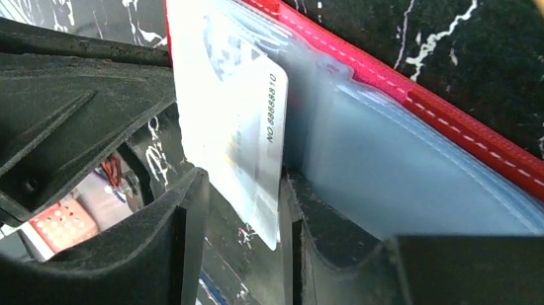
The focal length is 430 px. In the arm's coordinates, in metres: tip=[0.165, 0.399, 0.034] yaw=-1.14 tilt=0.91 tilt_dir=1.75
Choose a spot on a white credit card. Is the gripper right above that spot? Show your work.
White credit card: at (229, 77)
Spot straight below the gripper: (247, 172)
Gap right in the image ≈ -0.008 m
Gap up in the image ≈ 0.036 m
Image right, in the arm's axes = (cos(yaw), sin(yaw)) = (cos(-1.14), sin(-1.14)) = (0.418, -0.909)
Image up, in the arm's axes = (-sin(yaw), cos(yaw)) = (0.909, 0.418)
Move = gap right × image right + gap up × image up = -0.008 × (0.418, -0.909) + 0.036 × (0.909, 0.418) = (0.029, 0.022) m
Goal = tip + move = (0.165, 0.399) + (0.029, 0.022) = (0.194, 0.421) m
Length of the move = √(0.029² + 0.022²) = 0.036 m
Lined up (within 0.02 m)? 0.036 ≥ 0.02, so no
